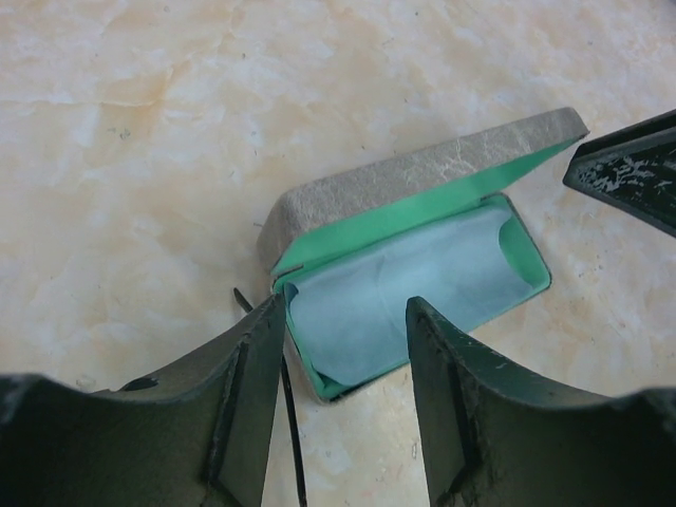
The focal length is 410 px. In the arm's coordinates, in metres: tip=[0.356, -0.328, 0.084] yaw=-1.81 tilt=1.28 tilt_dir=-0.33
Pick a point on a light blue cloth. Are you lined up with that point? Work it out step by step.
Light blue cloth: at (349, 305)
Going straight down, the gripper lands at: (315, 336)
Error right in the image ~ 0.018 m
Error up in the image ~ 0.017 m
Image right, in the arm's axes = (cos(yaw), sin(yaw)) = (cos(-1.81), sin(-1.81)) = (-0.237, -0.972)
Image up, in the arm's axes = (-sin(yaw), cos(yaw)) = (0.972, -0.237)
Move = error right * image right + error up * image up = 0.018 * (-0.237, -0.972) + 0.017 * (0.972, -0.237) = (0.012, -0.022) m
New position = tip + move = (0.356, -0.328) + (0.012, -0.022) = (0.368, -0.350) m
Length of the move = sqrt(0.012**2 + (-0.022)**2) = 0.025 m
Lined up (within 0.02 m)? 0.025 >= 0.02, so no
